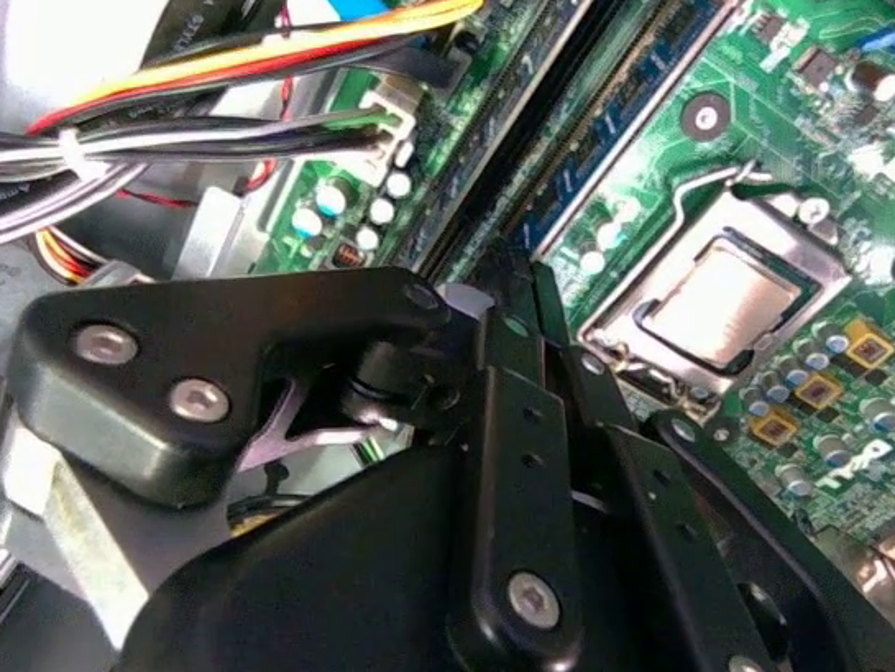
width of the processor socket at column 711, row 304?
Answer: 55 mm, roughly.
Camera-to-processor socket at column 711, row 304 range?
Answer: Close to 182 mm.
